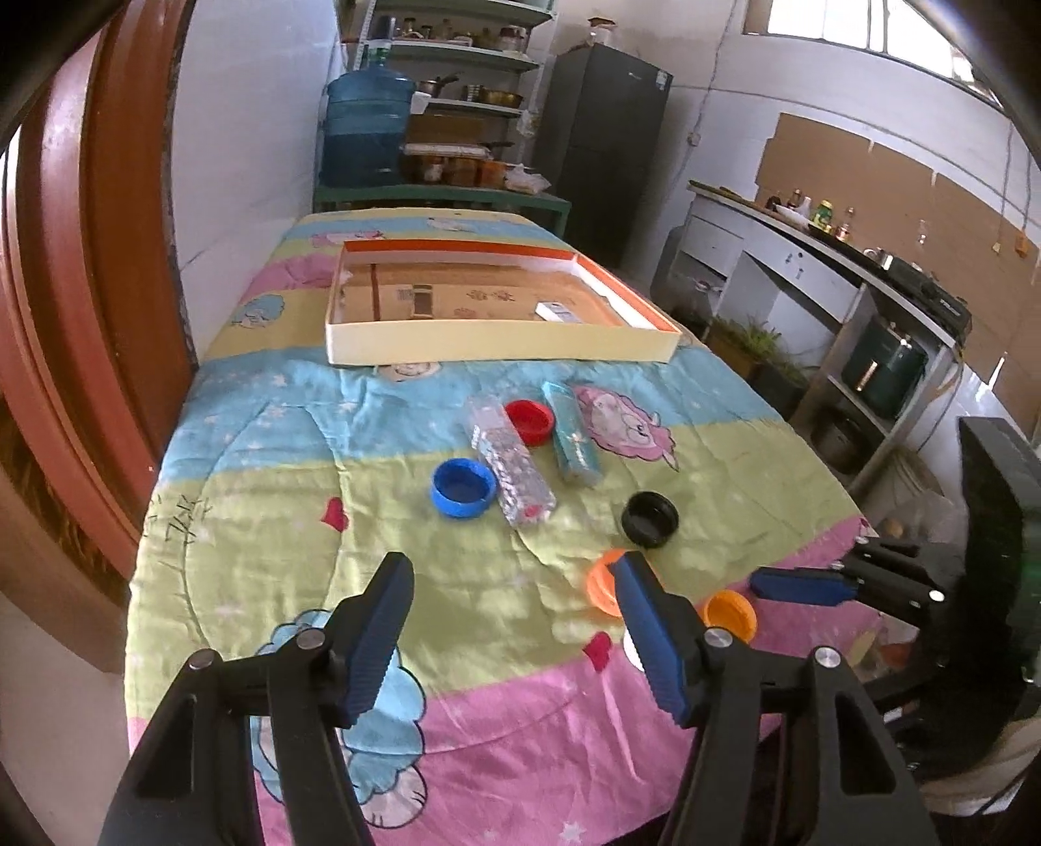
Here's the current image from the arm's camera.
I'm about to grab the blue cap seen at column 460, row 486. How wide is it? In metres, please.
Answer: 0.031 metres
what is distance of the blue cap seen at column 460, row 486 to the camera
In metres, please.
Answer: 0.198 metres
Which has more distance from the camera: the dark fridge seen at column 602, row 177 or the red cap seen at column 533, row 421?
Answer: The dark fridge
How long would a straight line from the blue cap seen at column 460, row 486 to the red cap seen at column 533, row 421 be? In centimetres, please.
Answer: 7.1 centimetres
